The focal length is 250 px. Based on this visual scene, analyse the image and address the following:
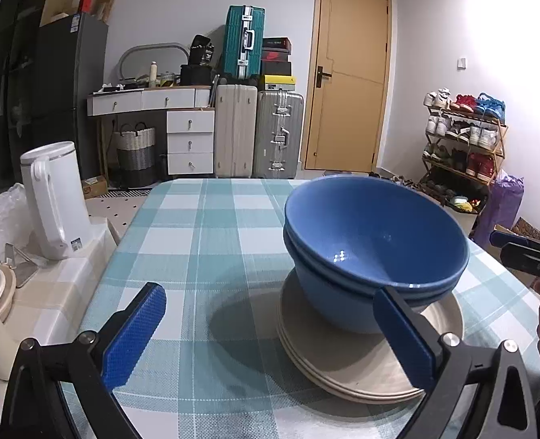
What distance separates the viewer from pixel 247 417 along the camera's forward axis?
20.0 centimetres

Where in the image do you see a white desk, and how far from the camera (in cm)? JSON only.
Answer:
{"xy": [190, 122], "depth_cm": 204.8}

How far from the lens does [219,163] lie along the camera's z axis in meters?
2.303

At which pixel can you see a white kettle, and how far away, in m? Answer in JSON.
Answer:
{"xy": [54, 198], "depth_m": 0.416}

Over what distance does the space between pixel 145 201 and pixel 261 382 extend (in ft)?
1.904

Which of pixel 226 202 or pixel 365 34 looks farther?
pixel 365 34

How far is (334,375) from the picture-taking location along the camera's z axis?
0.220 metres

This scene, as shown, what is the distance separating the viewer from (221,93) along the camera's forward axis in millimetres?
1983

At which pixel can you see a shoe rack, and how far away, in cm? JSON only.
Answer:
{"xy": [463, 137], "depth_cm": 155.6}

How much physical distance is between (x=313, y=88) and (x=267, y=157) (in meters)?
1.189

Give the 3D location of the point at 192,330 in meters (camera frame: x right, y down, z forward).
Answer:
(-0.106, 0.153, 0.304)

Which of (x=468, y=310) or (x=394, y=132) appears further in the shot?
(x=394, y=132)

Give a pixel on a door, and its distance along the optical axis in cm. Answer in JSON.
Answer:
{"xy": [349, 76], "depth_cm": 268.9}

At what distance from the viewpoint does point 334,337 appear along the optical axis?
0.872 feet

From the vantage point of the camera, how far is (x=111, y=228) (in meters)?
0.699

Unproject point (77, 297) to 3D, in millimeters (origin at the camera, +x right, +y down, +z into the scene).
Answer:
(-440, 184, 420)

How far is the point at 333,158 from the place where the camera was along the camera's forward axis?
3.210 metres

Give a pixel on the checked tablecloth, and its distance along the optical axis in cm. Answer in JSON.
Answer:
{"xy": [210, 250], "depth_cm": 47.7}

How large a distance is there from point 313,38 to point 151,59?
1898mm

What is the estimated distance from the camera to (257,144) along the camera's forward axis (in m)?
2.290

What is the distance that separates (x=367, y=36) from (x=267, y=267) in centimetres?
346.9

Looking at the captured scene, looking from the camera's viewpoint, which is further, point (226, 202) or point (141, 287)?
point (226, 202)
